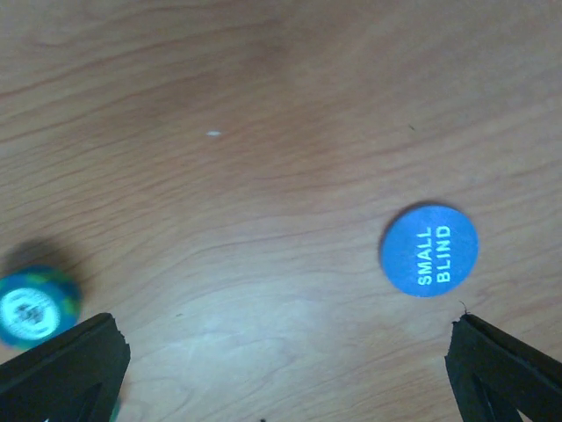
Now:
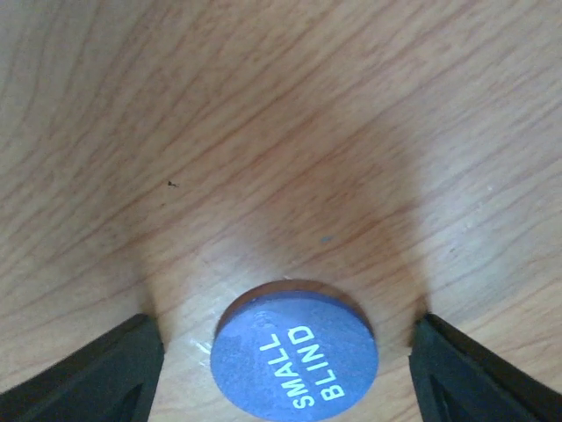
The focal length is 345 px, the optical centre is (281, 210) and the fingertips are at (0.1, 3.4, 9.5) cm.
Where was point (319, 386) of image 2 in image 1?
[438, 270]
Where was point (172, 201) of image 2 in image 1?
[407, 136]
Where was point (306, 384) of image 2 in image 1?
[432, 267]
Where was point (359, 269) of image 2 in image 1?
[482, 204]
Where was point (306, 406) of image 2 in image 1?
[425, 284]
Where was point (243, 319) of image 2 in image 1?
[415, 214]
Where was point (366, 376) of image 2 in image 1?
[465, 271]
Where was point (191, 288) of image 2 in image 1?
[391, 190]
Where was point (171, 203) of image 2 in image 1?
[406, 137]
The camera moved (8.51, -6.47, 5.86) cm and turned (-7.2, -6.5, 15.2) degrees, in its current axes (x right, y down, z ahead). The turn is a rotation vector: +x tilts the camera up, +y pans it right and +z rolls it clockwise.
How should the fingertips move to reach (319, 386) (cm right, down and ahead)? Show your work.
Same point in image 1: (438, 270)
Lens distortion: small
With the camera's turn undone = (438, 270) rotated by (7.2, 6.5, -15.2) degrees = (492, 178)
Shift in y = 178 − 386 = -208 px
Pixels from centre = 178 − 210 = -32 px
Depth = (focal length × move down − pixels from centre × move ahead) ÷ shift = (345 × (-6.47) − (-32) × 5.86) ÷ (-208) = (-2232.15 − (-187.52)) ÷ (-208) = -2044.63 ÷ (-208) = 9.8 cm
Right of the camera = (x − centre x) × depth ÷ focal length = (319 − 281) × 9.8 ÷ 345 = 1.1 cm
Down from the camera = (y − centre y) × depth ÷ focal length = (386 − 210) × 9.8 ÷ 345 = 5.0 cm
From the fingertips = (right, down, depth) − fingertips = (1.1, 5.0, 9.8) − (0.1, 3.4, 9.5) = (1.0, 1.6, 0.3) cm
Between the fingers? maybe
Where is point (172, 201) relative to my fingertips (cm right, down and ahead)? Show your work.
Same point in image 1: (407, 136)
Lens distortion: small
With the camera's turn undone = (407, 136) rotated by (7.2, 6.5, -15.2) degrees = (427, 46)
Shift in x = 427 − 172 = 255 px
Pixels from centre = 427 − 281 = 146 px
Depth = (focal length × move right − pixels from centre × move ahead) ÷ shift = (345 × 8.51 − 146 × 5.86) ÷ 255 = (2935.95 − 855.56) ÷ 255 = 2080.39 ÷ 255 = 8.2 cm
Right of the camera = (x − centre x) × depth ÷ focal length = (172 − 281) × 8.2 ÷ 345 = -2.6 cm
Down from the camera = (y − centre y) × depth ÷ focal length = (201 − 210) × 8.2 ÷ 345 = -0.2 cm
From the fingertips = (right, down, depth) − fingertips = (-2.6, -0.2, 8.2) − (0.1, 3.4, 9.5) = (-2.7, -3.6, -1.3) cm
Between the fingers? no
